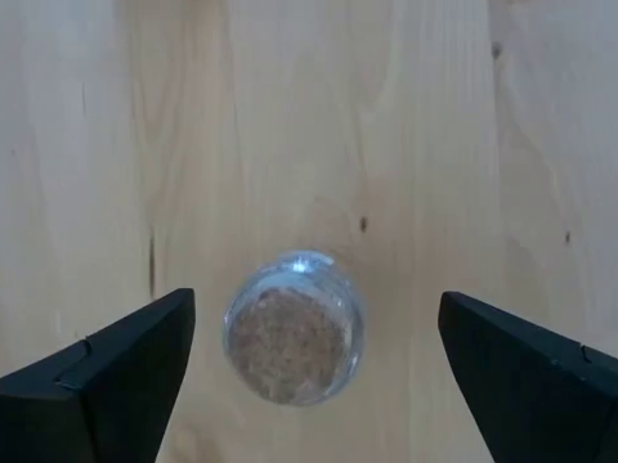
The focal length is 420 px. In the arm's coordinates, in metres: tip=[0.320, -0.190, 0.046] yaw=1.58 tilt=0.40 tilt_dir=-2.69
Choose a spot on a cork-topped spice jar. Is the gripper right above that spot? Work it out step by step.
Cork-topped spice jar: pixel (292, 327)
Going straight down, the gripper lands at: (315, 308)
Gap right in the image ~ -0.005 m
Gap up in the image ~ -0.004 m
Image right, in the arm's axes = (cos(yaw), sin(yaw)) = (cos(1.58), sin(1.58)) = (-0.009, 1.000)
Image up, in the arm's axes = (-sin(yaw), cos(yaw)) = (-1.000, -0.009)
Move = gap right * image right + gap up * image up = -0.005 * (-0.009, 1.000) + (-0.004) * (-1.000, -0.009) = (0.004, -0.005) m
Target = tip + move = (0.320, -0.190) + (0.004, -0.005) = (0.324, -0.195) m
Length of the move = sqrt(0.004**2 + (-0.005)**2) = 0.006 m
Lined up (within 0.02 m)? 0.006 < 0.02, so yes
